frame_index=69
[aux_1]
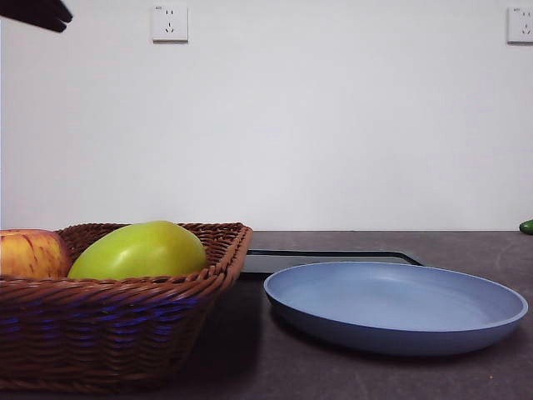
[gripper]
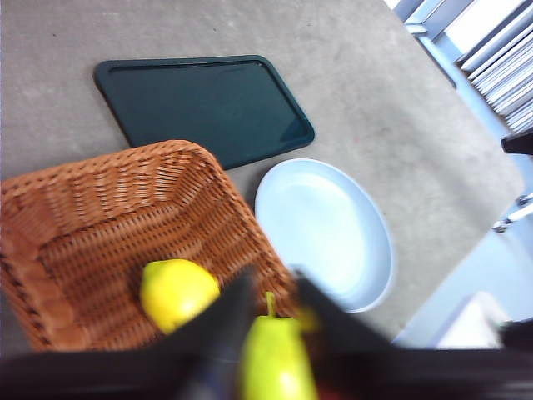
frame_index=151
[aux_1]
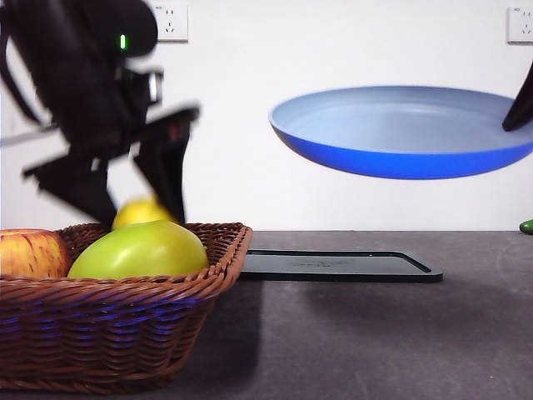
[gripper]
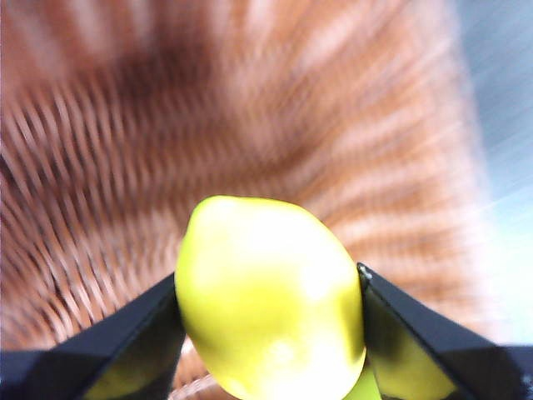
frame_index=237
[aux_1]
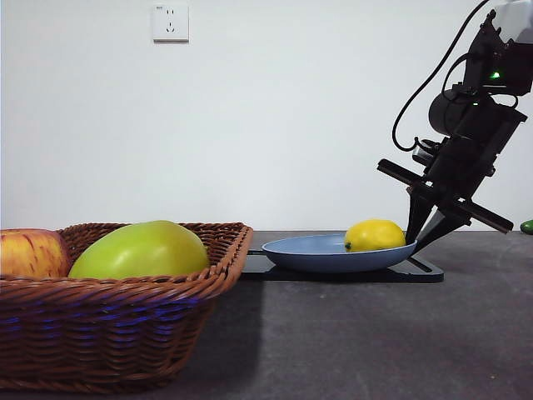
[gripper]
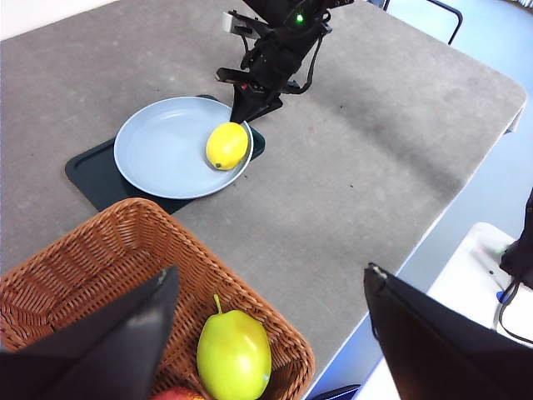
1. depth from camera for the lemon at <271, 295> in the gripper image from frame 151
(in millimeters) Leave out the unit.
96
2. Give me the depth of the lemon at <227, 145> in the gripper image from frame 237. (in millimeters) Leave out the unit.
545
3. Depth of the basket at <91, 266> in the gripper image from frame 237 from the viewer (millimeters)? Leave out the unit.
445
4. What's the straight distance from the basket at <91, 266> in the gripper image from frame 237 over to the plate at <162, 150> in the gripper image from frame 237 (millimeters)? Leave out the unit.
216
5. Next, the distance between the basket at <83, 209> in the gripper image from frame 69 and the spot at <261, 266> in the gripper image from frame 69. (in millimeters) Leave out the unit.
162
